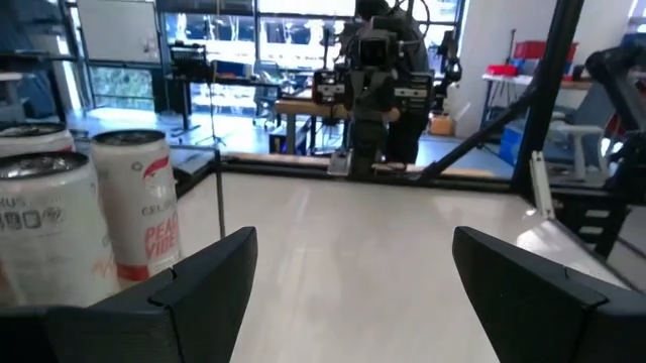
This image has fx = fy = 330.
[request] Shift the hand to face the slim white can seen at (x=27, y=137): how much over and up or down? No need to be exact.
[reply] Left 211 mm, up 11 mm.
